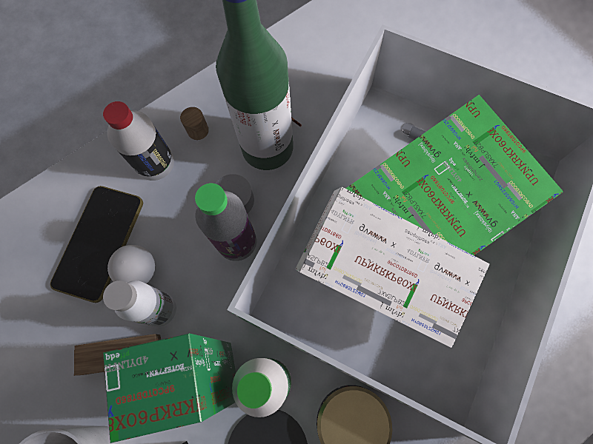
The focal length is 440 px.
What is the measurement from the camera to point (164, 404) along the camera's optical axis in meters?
0.34

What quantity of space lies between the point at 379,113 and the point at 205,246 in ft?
1.04

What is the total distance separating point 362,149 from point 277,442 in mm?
400

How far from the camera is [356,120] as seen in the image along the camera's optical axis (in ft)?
2.11

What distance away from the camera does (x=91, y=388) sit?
54.2 cm

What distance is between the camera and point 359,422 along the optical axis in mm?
490

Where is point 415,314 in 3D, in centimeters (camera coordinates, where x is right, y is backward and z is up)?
(12.3, -45.1, -9.6)

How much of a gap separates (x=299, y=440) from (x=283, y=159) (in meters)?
0.36

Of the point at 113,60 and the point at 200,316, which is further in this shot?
the point at 113,60

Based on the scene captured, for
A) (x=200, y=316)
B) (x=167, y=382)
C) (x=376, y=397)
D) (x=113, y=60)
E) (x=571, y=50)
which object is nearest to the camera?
(x=167, y=382)

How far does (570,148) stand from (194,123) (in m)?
0.51

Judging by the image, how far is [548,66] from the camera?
26.23 inches

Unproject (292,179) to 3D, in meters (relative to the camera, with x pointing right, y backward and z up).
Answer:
(-0.006, -0.621, 0.061)

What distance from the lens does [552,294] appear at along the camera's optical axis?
45.3cm

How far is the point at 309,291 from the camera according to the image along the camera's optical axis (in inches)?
22.38

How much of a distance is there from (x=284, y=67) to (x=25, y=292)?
451mm

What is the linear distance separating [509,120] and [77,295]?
2.040 ft

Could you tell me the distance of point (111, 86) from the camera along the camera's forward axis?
1407 millimetres

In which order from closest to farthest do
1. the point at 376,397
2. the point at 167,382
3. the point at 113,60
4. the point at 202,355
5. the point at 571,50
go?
the point at 167,382 < the point at 202,355 < the point at 376,397 < the point at 571,50 < the point at 113,60

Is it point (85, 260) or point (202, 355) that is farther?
point (85, 260)

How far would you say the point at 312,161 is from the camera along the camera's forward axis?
49.7cm

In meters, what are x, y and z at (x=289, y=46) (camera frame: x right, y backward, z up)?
(-0.011, -0.690, 0.278)
